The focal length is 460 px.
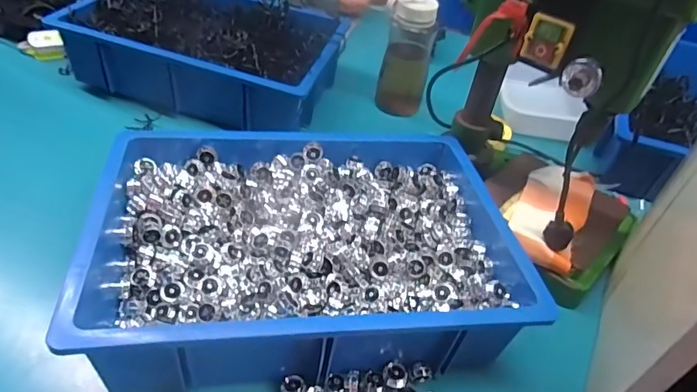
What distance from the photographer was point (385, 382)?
1.504 ft

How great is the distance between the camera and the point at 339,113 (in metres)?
0.90

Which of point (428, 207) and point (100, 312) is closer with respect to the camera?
point (100, 312)

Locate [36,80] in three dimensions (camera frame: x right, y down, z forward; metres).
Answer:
(-0.580, -0.213, 0.860)

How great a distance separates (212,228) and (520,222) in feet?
1.30

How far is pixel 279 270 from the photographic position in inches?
19.72

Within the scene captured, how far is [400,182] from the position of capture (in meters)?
0.66

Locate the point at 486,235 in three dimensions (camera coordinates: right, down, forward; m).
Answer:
(0.167, 0.049, 0.565)

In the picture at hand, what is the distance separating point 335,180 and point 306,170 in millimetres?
40

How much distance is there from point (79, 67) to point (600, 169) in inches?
37.67

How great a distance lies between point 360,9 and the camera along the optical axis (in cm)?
126.5

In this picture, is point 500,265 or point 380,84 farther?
point 380,84

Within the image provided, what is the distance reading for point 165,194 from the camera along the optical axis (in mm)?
543

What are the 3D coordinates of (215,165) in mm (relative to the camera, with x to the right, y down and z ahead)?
(-173, -38, 597)

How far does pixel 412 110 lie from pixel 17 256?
792mm

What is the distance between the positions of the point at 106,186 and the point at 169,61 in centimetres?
33.4

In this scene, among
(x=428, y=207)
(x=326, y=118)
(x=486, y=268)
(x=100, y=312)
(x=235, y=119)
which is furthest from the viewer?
(x=326, y=118)

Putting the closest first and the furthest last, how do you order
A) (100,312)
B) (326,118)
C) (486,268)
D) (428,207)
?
(100,312)
(486,268)
(428,207)
(326,118)

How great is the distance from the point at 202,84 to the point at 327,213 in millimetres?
356

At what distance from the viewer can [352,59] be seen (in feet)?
3.63

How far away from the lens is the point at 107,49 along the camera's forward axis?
766 mm

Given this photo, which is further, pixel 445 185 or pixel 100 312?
pixel 445 185

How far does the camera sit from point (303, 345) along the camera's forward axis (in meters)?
0.47
